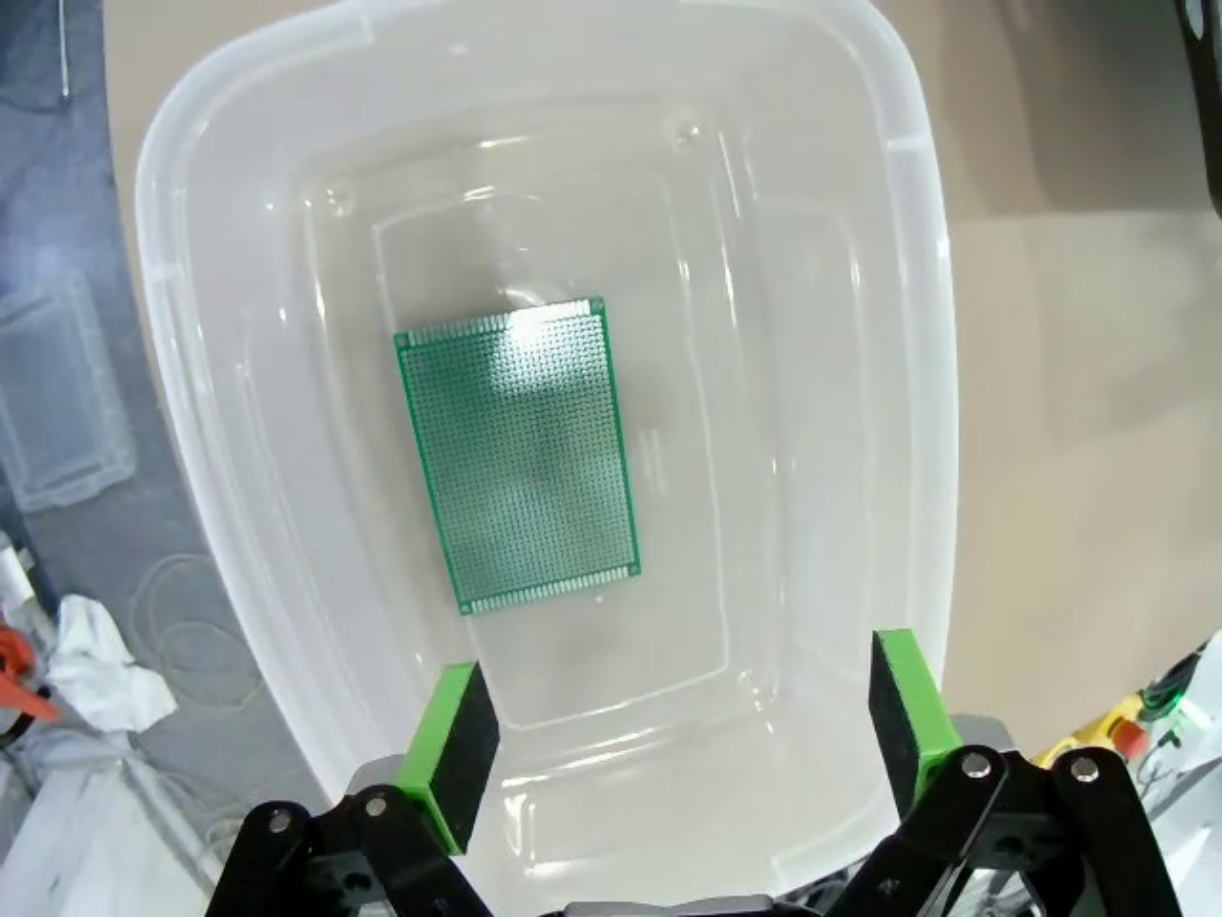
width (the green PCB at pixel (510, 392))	8.1 cm.
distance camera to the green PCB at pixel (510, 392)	26.5 cm.
